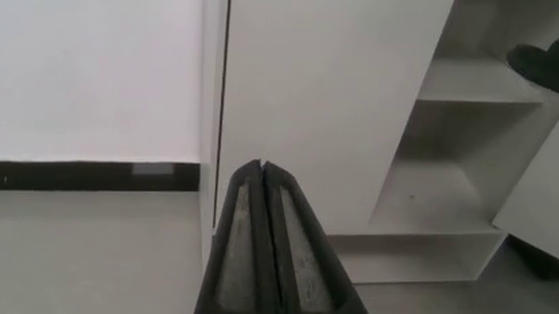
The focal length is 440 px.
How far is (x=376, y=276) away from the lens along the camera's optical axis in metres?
0.68

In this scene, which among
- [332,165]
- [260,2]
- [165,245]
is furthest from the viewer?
[165,245]

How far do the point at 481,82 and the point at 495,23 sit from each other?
126 millimetres

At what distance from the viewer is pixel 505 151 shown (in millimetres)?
621

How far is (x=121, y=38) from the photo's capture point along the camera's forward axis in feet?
1.96

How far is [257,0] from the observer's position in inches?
15.17

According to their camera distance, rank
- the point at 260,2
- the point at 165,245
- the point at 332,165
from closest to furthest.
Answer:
the point at 260,2, the point at 332,165, the point at 165,245

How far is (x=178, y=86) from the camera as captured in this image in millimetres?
652

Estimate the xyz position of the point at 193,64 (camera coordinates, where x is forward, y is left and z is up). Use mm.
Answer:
(637, 125, 133)

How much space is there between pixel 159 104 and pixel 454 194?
0.46 meters

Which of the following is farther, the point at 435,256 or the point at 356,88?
the point at 435,256

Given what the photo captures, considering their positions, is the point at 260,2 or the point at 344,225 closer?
the point at 260,2

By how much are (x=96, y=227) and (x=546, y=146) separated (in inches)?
24.07

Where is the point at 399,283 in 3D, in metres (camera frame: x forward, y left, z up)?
(0.691, -0.182, -0.194)

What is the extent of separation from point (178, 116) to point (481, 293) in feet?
1.78

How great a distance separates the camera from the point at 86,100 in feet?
2.07

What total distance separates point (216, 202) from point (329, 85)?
0.18 meters

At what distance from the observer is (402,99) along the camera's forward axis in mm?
476

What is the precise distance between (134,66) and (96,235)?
0.26 metres

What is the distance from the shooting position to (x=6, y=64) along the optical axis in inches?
22.82

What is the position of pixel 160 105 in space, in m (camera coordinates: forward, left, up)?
(0.662, 0.180, 0.078)

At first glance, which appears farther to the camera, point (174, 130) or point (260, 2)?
point (174, 130)

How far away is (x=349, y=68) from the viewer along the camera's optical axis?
0.44 metres
